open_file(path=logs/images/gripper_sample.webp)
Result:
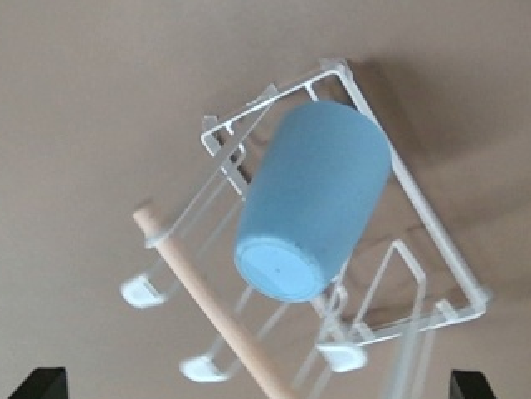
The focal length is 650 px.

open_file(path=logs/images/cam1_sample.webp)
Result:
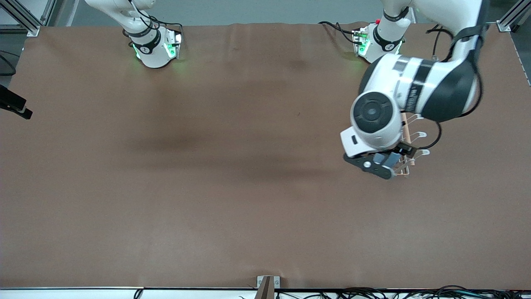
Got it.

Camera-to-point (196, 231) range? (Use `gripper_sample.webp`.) 58.0 cm.
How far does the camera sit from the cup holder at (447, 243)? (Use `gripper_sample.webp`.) 48.0 cm.
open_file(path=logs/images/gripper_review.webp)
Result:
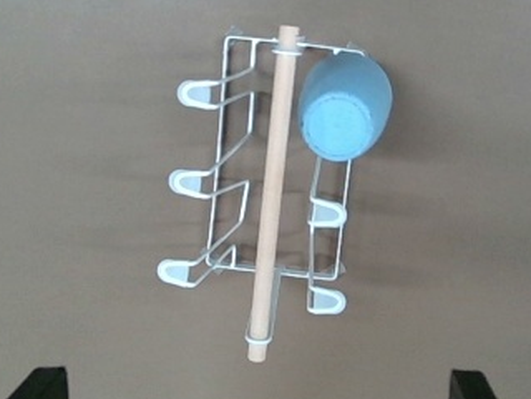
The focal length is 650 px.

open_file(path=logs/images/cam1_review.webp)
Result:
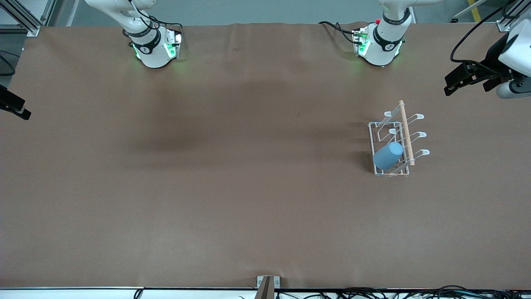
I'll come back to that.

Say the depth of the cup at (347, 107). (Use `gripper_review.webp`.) 45.5 cm.
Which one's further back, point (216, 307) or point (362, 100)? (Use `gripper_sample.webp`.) Point (362, 100).
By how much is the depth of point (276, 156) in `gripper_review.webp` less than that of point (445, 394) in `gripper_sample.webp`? 12.5 cm.
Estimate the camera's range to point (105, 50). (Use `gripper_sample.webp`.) 50.8 cm.
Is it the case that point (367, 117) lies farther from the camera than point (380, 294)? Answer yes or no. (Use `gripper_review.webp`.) No.
